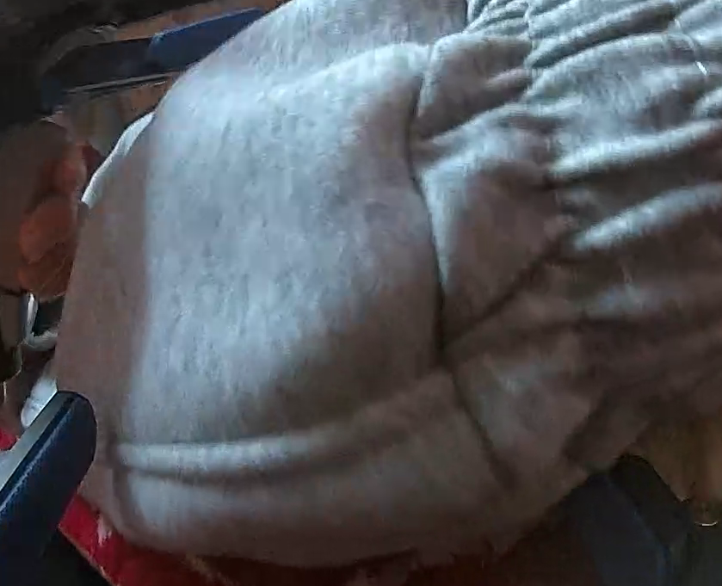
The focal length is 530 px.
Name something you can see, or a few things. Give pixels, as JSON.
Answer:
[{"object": "pants", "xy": [324, 252]}]

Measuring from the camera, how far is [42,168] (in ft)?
0.516

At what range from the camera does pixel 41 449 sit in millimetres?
84

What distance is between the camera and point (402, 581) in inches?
5.11

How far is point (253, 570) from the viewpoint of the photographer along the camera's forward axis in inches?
6.34
